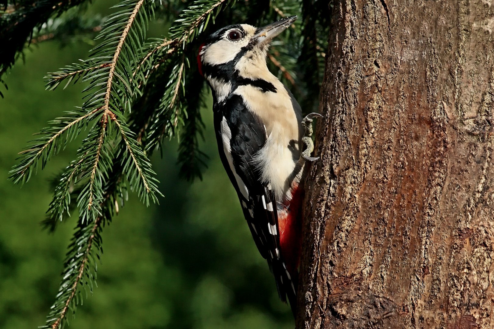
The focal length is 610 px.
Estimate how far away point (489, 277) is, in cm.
28.4
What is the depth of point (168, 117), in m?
0.353
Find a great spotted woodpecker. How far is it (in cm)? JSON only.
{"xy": [259, 142], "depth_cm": 41.1}
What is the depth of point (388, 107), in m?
0.308
